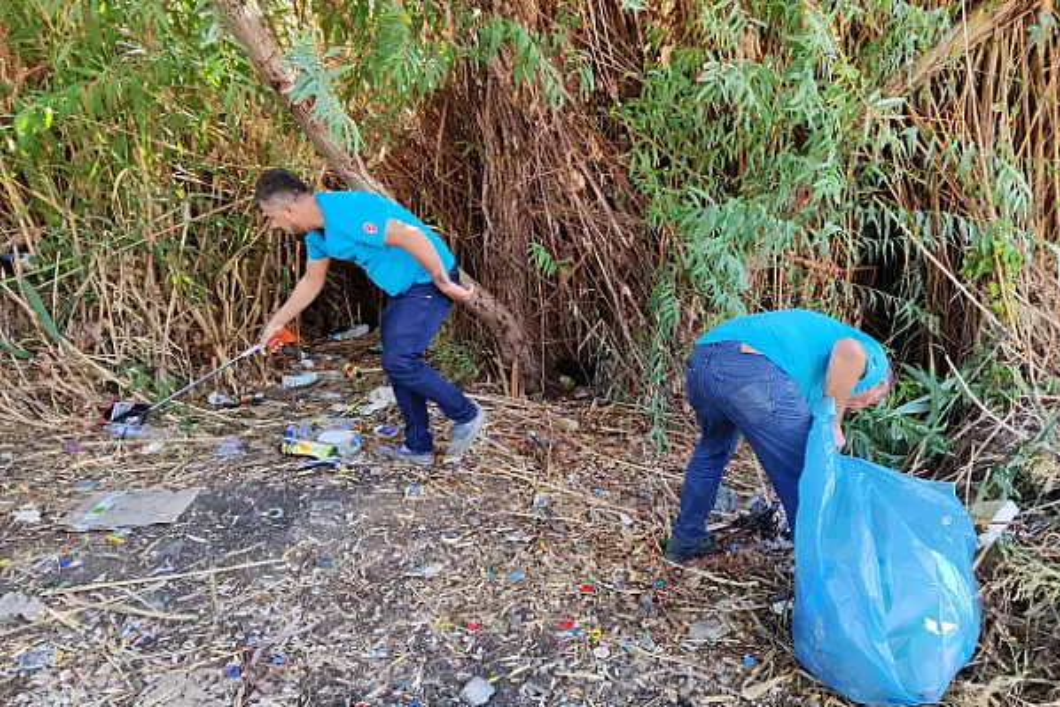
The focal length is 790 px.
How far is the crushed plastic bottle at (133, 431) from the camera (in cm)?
287.7
